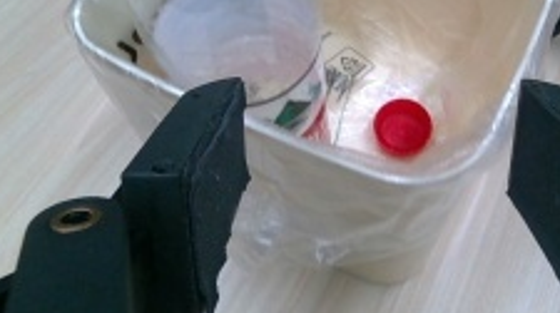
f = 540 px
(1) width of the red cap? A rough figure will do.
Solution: 0.04 meters.
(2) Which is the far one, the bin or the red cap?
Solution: The red cap.
